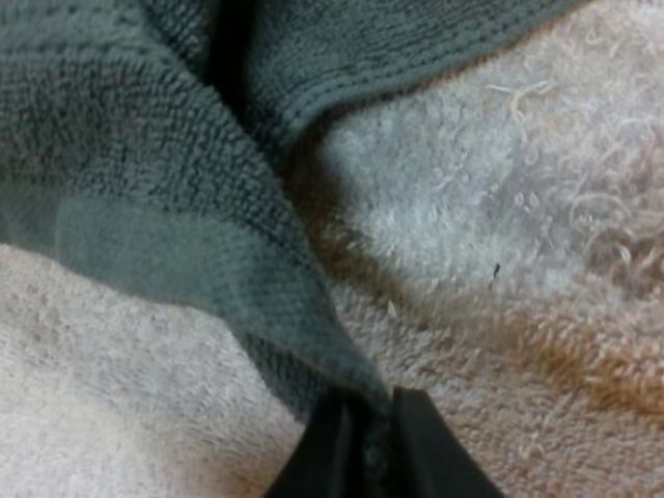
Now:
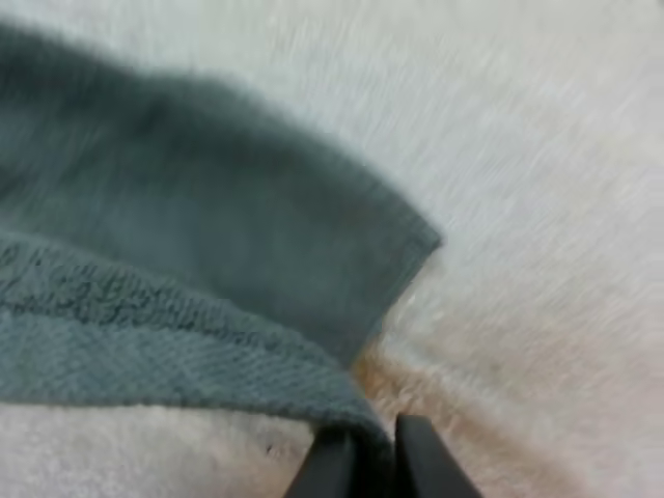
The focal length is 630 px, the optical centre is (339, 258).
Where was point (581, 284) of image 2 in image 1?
out of view
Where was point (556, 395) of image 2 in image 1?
out of view
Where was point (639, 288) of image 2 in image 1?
out of view
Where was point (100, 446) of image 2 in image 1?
[199, 344]
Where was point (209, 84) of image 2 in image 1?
out of view
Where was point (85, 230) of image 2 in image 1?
out of view
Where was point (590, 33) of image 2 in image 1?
out of view
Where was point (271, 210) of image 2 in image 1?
out of view
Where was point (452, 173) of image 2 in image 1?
out of view
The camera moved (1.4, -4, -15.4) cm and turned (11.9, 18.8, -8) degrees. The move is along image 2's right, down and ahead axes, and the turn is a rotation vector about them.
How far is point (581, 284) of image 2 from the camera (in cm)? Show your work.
Same point in image 1: out of view, so can't triangulate
Depth by eye ≈ 34.2 cm
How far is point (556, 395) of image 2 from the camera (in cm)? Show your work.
Same point in image 1: out of view, so can't triangulate
Depth by eye ≈ 33.1 cm
